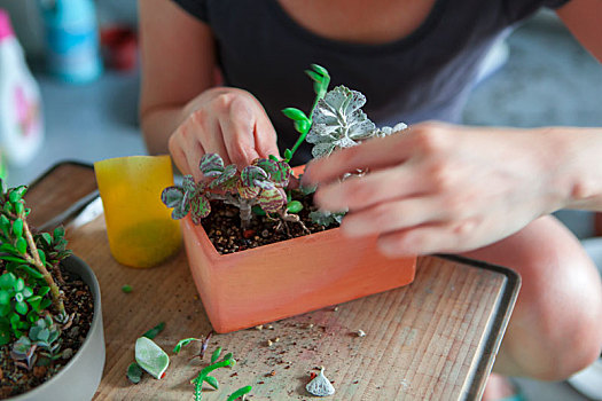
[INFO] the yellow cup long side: 3 inches
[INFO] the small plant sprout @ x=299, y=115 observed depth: 22 inches
